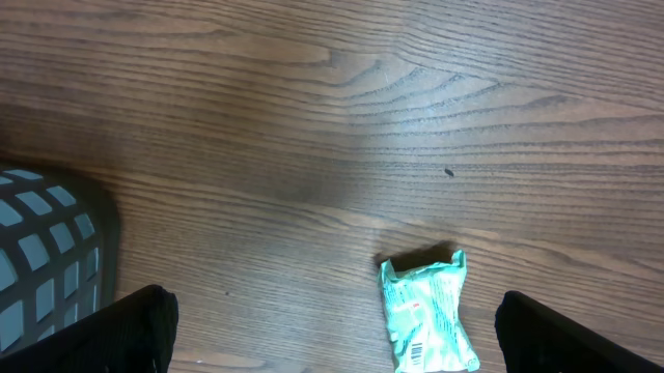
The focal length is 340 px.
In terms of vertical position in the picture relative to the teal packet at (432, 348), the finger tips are further up.
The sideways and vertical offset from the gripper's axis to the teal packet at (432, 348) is 0.08 m to the right and 0.18 m down.
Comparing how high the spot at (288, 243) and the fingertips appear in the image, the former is higher.
